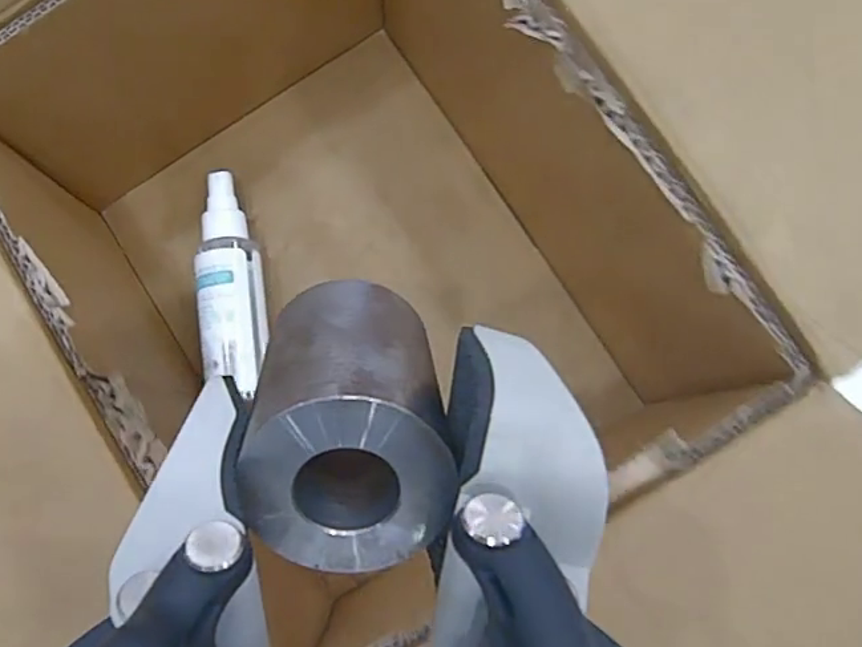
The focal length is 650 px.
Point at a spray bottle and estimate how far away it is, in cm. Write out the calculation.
Location: (227, 263)
Edges: (195, 286), (263, 281)
Apparent size = sqrt((263 - 195)^2 + (286 - 281)^2) = 68 px
Physical size ≈ 3.7 cm
Depth = focal length * physical size / apparent size = 650 * 3.7 / 68 = 35.4 cm
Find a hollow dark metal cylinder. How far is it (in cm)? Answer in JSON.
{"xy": [311, 497], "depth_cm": 11.1}
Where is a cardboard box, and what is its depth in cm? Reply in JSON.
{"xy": [565, 33], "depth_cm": 24.7}
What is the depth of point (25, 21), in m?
0.264
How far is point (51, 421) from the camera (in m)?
0.236
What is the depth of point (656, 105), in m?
0.236
